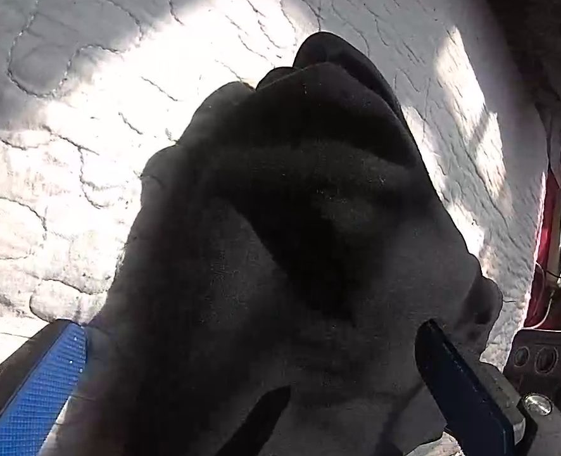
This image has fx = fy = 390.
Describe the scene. A crumpled piece of dark fabric, possibly a garment, lies on a pale quilted surface. Bright patches of sunlight and shadow fall across it. Two gripper fingers with blue pads reach in from the lower left and lower right.
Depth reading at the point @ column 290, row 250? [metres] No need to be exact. 0.12 metres
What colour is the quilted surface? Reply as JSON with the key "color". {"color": "white"}
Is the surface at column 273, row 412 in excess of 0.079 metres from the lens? yes
